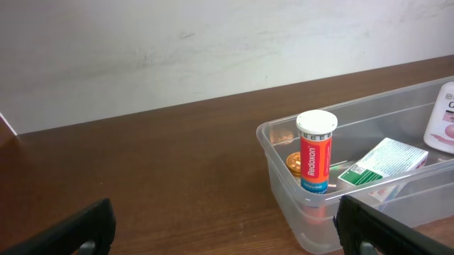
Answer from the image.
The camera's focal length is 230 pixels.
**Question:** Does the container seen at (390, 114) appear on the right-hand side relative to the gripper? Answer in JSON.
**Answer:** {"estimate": true}

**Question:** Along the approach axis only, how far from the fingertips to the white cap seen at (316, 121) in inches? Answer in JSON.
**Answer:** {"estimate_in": 4.6}

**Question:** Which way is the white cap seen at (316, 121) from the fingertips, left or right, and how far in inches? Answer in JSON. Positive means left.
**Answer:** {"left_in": -3.1}

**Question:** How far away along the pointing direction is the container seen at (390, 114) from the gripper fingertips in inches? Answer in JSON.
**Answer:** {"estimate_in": 8.7}

